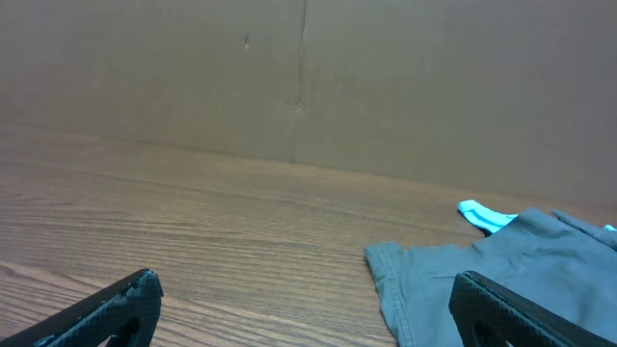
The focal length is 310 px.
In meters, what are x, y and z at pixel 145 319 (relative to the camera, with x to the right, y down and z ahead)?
(-0.045, 0.041, 0.087)

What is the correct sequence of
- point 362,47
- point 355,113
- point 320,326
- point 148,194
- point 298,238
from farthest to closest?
point 355,113
point 362,47
point 148,194
point 298,238
point 320,326

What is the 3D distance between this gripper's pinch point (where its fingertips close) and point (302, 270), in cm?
28.4

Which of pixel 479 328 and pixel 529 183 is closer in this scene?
pixel 479 328

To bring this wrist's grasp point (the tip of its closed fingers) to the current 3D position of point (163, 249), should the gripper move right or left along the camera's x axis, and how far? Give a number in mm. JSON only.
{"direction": "left", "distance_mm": 173}

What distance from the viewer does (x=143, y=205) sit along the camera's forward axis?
459mm

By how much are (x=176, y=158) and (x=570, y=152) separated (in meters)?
0.73

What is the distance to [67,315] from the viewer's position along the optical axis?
0.06m

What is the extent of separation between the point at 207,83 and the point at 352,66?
277 millimetres

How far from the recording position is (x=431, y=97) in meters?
0.55

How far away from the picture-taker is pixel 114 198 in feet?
1.55

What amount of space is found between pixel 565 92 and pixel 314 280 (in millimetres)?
515

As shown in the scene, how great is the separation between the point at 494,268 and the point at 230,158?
488mm

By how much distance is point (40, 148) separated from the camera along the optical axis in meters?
0.61

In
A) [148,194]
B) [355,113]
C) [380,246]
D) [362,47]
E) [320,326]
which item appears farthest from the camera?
[355,113]

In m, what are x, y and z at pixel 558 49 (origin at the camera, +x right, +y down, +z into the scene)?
(0.399, -0.193, 0.489)

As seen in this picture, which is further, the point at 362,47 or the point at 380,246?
the point at 362,47

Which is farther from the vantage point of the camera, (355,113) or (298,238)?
(355,113)

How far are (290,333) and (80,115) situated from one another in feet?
2.22

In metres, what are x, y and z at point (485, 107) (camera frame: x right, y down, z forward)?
(0.312, -0.113, 0.540)

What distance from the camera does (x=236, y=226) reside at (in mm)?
434

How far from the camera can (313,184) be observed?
1.854 ft

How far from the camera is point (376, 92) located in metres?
0.56

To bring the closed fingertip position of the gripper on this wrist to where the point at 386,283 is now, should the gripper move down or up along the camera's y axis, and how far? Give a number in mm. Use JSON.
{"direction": "down", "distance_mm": 87}

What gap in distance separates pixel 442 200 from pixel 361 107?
0.727 feet

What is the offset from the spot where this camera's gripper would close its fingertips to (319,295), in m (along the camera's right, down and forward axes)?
(0.015, 0.097, 0.239)

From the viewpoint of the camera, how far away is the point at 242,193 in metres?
0.52
